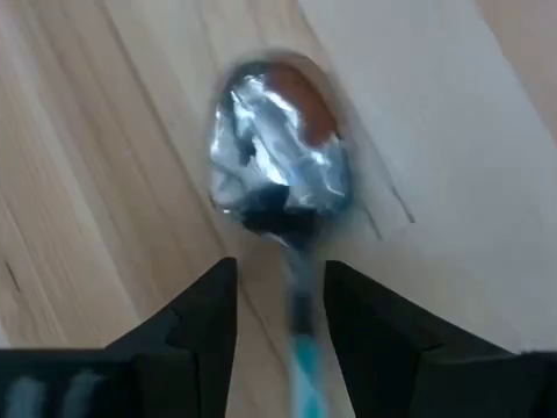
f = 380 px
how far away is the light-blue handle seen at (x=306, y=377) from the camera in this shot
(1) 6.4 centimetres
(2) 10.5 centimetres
2

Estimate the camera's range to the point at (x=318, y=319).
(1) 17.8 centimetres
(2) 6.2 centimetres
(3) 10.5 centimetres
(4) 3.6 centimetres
3

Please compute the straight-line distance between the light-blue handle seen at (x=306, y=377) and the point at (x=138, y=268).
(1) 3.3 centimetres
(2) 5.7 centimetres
2

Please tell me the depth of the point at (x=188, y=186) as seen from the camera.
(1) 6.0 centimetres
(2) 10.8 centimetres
2

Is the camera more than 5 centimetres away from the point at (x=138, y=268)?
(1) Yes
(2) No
1

